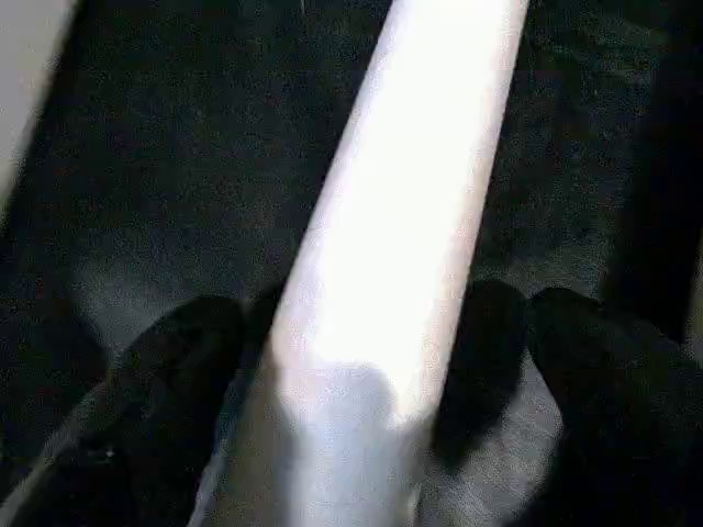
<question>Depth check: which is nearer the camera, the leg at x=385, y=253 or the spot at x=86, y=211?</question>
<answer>the leg at x=385, y=253</answer>
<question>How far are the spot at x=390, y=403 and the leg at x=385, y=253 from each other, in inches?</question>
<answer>about 1.1 inches</answer>
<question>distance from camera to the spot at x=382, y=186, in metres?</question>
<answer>about 0.092 metres</answer>
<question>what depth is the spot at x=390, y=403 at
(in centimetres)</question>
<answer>about 8.1 centimetres</answer>
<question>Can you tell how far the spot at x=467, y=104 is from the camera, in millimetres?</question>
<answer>about 97 millimetres</answer>
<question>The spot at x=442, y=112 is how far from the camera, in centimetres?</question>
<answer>about 9.5 centimetres</answer>
